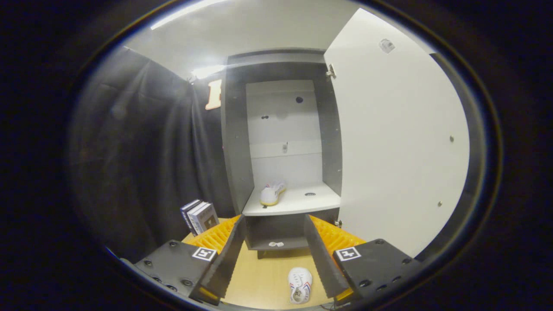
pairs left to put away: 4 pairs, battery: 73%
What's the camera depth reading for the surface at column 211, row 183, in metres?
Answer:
0.918
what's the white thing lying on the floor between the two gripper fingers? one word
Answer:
Shoe
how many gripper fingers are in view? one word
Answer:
Two
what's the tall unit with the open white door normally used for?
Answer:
It's normally used for storing things behind a door.
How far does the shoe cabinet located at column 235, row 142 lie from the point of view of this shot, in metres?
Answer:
0.447
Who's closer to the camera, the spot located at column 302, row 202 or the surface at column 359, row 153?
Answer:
surface at column 359, row 153
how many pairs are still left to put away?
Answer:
There are 4 pairs left to put away.
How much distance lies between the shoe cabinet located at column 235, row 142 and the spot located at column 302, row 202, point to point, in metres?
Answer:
0.327
